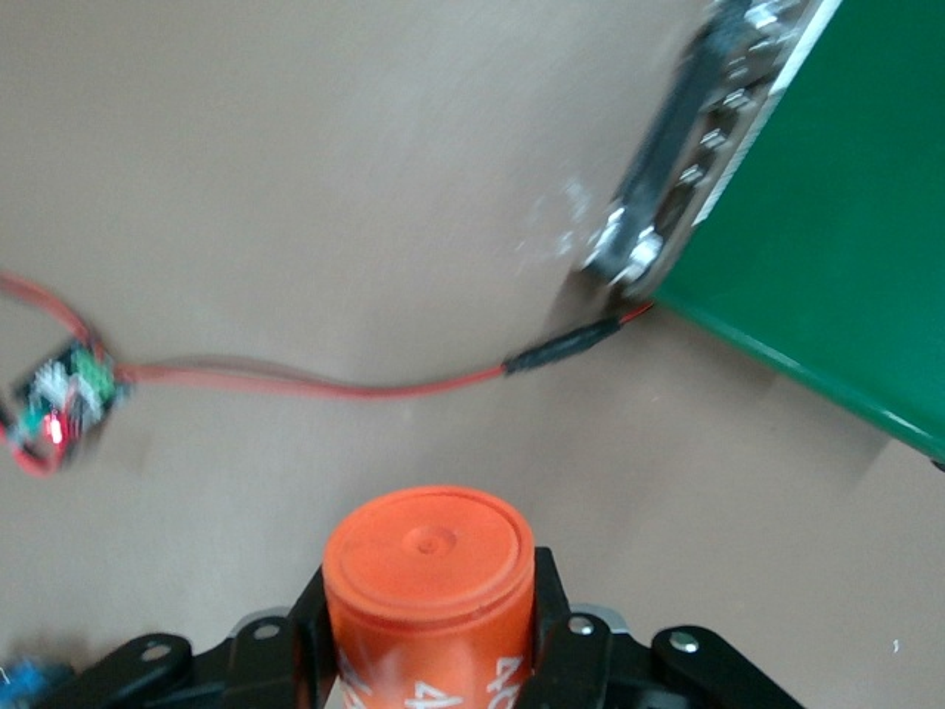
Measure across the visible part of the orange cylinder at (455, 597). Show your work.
True span: about 4.2 cm
Edge pixels: (327, 597), (533, 597)
Span in pixels = 533 - 327 = 206 px
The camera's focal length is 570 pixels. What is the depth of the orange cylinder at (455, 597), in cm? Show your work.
Distance from the camera = focal length * true span / span in pixels = 570 * 4.2 / 206 = 11.6 cm
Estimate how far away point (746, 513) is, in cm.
30.2
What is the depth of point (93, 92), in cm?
25.3
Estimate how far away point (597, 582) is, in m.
0.311
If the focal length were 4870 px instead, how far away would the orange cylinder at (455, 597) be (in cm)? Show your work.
Distance from the camera = focal length * true span / span in pixels = 4870 * 4.2 / 206 = 99.3 cm
